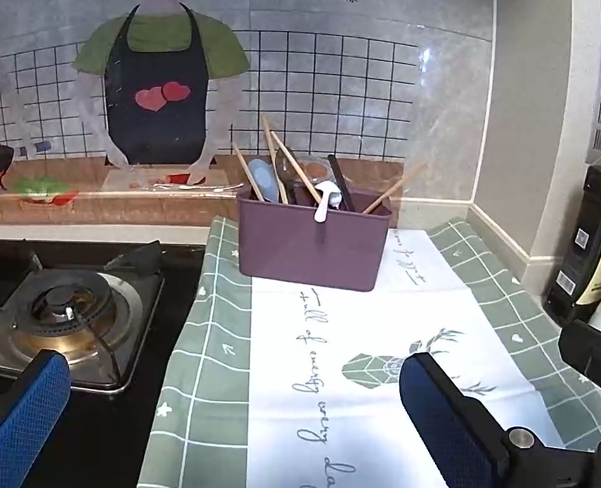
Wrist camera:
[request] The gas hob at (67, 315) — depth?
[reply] about 13.9 inches
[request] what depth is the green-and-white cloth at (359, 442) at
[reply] about 11.6 inches
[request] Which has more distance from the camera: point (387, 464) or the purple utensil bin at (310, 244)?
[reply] the purple utensil bin at (310, 244)
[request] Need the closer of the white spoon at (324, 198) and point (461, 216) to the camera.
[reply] the white spoon at (324, 198)
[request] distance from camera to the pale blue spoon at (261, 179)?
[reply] about 20.1 inches
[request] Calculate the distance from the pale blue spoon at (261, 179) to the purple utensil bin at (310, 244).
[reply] about 4.4 inches
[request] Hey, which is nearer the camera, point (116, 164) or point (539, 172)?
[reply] point (539, 172)
